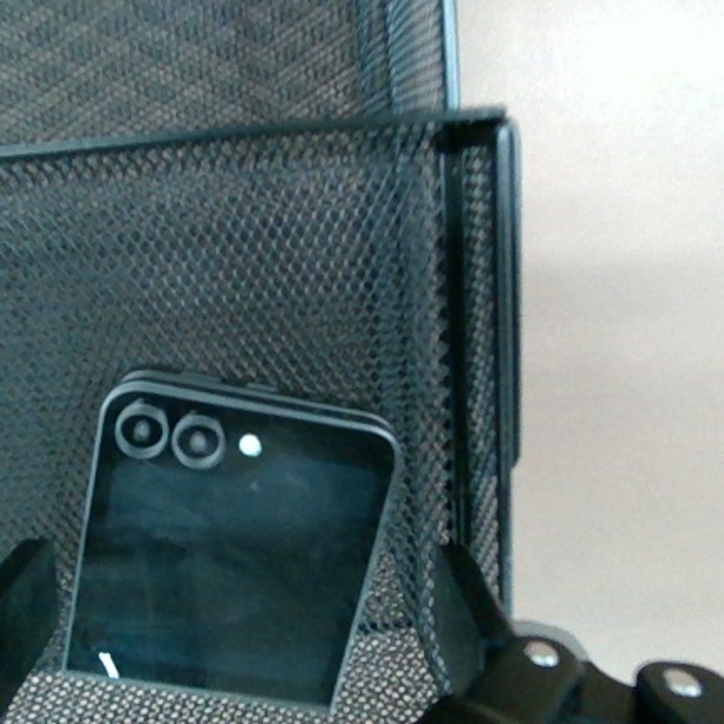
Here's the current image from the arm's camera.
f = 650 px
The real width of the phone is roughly 72 millimeters.
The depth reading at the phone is 157 millimeters.
